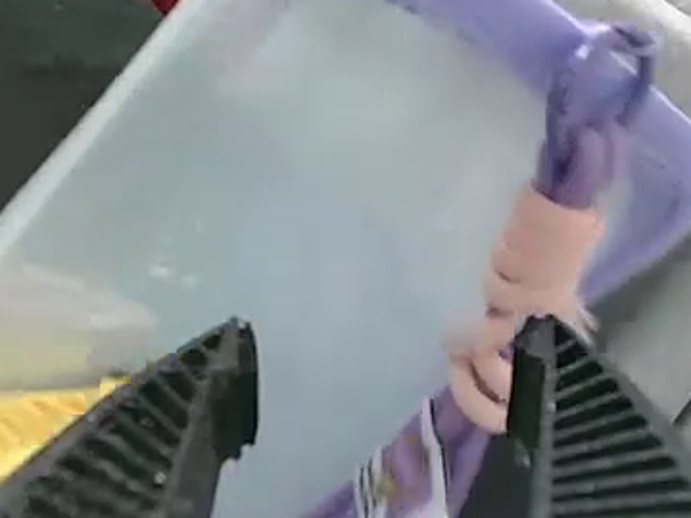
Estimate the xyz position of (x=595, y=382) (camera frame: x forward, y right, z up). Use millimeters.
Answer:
(119, 33, -16)

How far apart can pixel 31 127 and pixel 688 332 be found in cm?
49.1

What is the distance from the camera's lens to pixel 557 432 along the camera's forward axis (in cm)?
10.9

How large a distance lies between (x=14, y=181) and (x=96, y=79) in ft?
0.500

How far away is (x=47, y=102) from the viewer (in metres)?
0.655

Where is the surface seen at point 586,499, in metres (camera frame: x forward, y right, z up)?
(0.098, 0.026, -0.026)

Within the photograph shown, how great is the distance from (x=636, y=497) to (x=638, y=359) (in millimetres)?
584

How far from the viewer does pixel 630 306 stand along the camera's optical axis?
64.5 cm

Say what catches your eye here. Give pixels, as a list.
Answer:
- pouch (294, 123)

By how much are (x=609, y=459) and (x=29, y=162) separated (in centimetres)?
56.4

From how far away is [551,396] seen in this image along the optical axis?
116mm

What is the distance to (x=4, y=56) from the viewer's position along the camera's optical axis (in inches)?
26.47

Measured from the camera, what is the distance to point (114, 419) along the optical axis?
10.4 centimetres

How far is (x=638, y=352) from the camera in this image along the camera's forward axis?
2.112 ft

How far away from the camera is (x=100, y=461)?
3.87 inches
